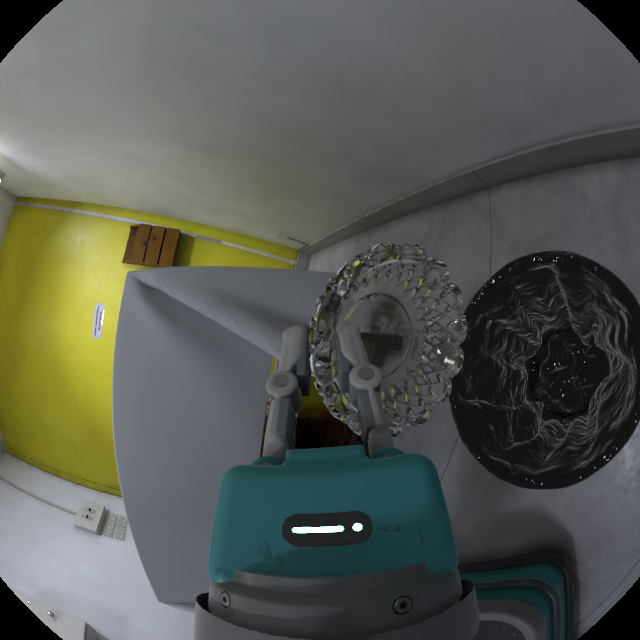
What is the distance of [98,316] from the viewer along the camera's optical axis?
1146 millimetres

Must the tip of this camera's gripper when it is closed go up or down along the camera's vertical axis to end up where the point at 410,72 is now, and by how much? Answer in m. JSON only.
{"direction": "up", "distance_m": 0.476}

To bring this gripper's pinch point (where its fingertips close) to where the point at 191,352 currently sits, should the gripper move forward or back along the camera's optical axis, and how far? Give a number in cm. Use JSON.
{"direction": "forward", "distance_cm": 33.3}

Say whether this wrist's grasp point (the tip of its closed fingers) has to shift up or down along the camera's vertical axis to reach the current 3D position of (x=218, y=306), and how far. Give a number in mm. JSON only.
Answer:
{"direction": "up", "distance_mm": 39}

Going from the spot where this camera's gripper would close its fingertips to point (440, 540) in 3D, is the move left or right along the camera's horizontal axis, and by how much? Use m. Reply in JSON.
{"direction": "right", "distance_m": 0.024}

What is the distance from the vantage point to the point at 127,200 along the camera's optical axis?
103.8 centimetres

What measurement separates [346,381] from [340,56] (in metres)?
0.542

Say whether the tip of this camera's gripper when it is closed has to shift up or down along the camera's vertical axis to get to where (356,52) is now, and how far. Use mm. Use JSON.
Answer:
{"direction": "up", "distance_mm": 498}

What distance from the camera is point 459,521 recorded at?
16.10 inches

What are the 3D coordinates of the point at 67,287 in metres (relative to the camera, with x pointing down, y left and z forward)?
(-0.216, 1.680, 1.019)

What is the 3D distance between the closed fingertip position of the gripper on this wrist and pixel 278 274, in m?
0.427

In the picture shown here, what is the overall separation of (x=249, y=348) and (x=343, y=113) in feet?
1.936

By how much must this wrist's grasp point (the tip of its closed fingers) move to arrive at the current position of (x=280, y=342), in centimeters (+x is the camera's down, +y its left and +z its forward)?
(2.7, 7.3, 32.6)

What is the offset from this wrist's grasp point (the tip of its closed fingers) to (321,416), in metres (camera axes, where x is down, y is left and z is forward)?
(0.341, -0.004, 0.745)

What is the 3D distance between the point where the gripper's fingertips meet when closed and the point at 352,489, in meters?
0.077

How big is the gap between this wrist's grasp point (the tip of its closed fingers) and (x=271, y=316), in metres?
0.376

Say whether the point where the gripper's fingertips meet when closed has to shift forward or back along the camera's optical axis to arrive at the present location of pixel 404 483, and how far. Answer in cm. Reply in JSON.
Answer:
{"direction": "back", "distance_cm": 7.4}

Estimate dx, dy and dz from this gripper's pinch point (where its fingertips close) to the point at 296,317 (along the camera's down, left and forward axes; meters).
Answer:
(-0.020, 0.051, 0.398)

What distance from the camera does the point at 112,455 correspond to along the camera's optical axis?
1.172m

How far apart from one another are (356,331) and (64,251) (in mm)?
2002
